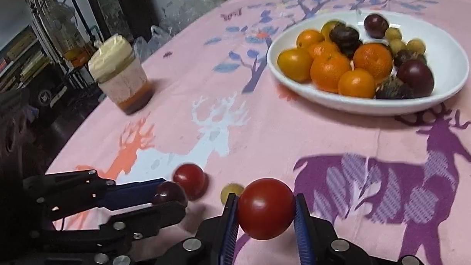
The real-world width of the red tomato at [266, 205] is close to 27 millimetres.
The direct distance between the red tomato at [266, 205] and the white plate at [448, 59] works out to 282 millimetres.
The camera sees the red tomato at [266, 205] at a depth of 104 millimetres.
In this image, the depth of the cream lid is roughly 286 millimetres.
